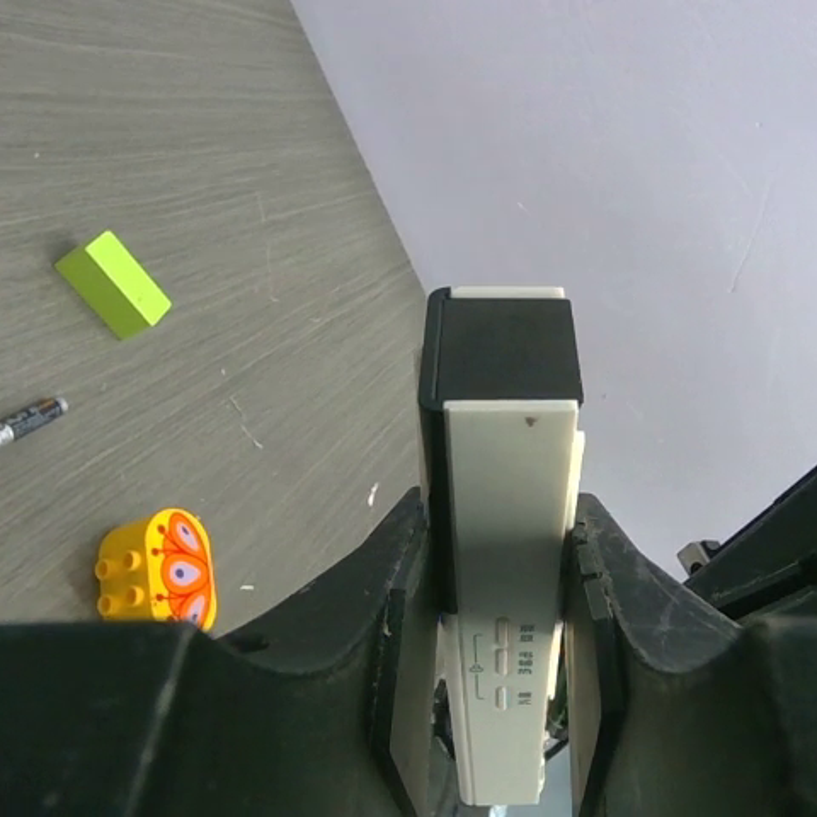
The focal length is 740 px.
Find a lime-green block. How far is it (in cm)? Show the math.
Pixel: (114, 283)
Edges: (88, 308), (141, 264)
Span in pixels = √((141 − 88)² + (308 − 264)²) = 69 px
Real span ≈ 3.5 cm
Depth = focal length × real span ÷ span in pixels = 740 × 3.5 ÷ 69 = 37.5 cm
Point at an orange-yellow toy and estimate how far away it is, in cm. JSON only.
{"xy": [154, 571], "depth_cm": 33.3}
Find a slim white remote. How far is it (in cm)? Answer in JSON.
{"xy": [506, 513], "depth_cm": 11.4}
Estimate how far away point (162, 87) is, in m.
0.50
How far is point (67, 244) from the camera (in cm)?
38.7
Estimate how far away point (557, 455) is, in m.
0.11
